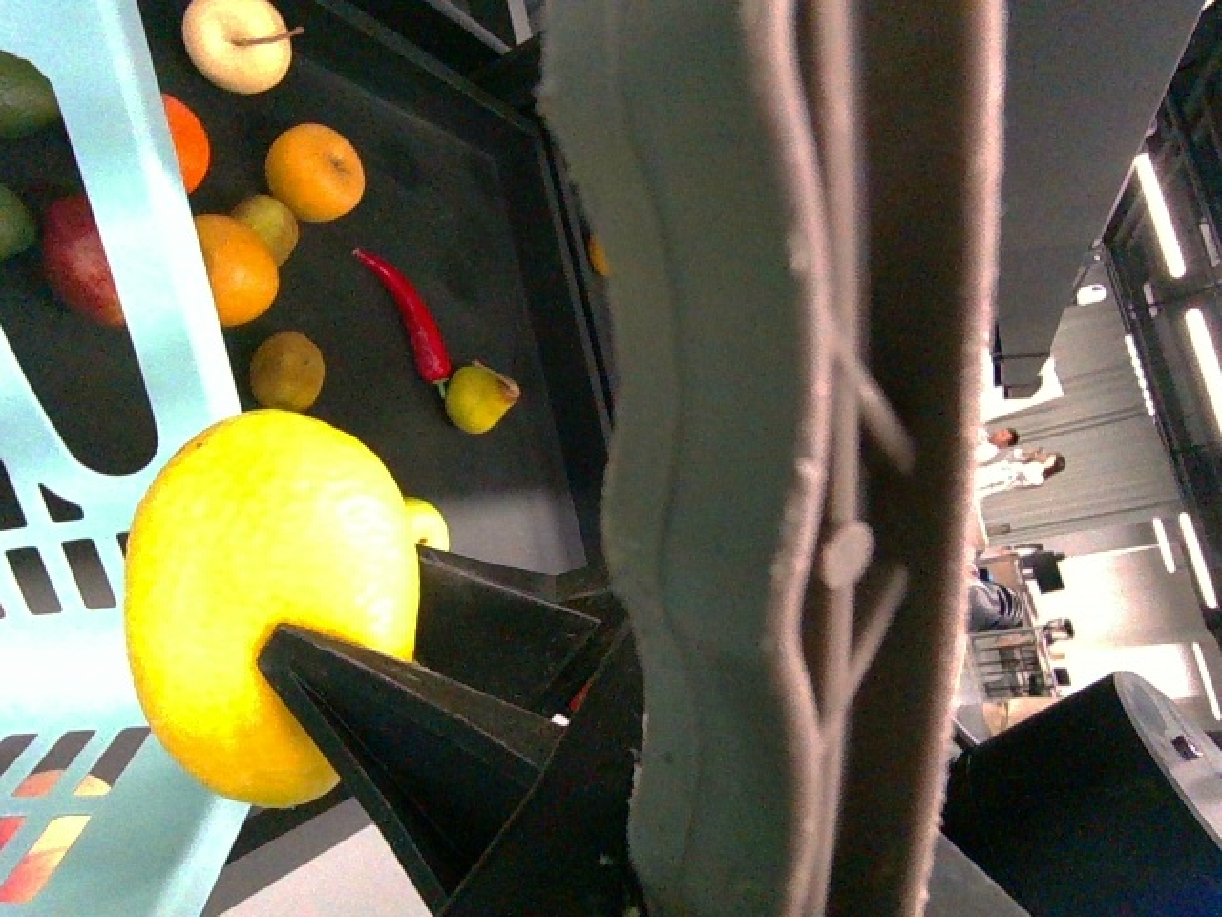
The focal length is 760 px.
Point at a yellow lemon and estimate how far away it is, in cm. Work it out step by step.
Location: (273, 524)
Edge pixels: (264, 805), (279, 412)
Size in the image = √((279 − 264)² + (805 − 412)²) = 393 px
Real size ≈ 7.2 cm
Distance from the camera = focal length × real size ÷ size in the image = 760 × 7.2 ÷ 393 = 13.9 cm
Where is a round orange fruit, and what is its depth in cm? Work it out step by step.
Location: (243, 276)
Edge pixels: (227, 216), (254, 317)
Size in the image = √((254 − 227)² + (317 − 216)²) = 105 px
Real size ≈ 7.2 cm
Distance from the camera = focal length × real size ÷ size in the image = 760 × 7.2 ÷ 105 = 52.1 cm
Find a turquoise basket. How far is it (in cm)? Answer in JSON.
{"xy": [155, 841], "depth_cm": 17.8}
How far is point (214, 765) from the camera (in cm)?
12.7
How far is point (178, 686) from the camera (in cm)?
12.1
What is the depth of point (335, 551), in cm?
13.0
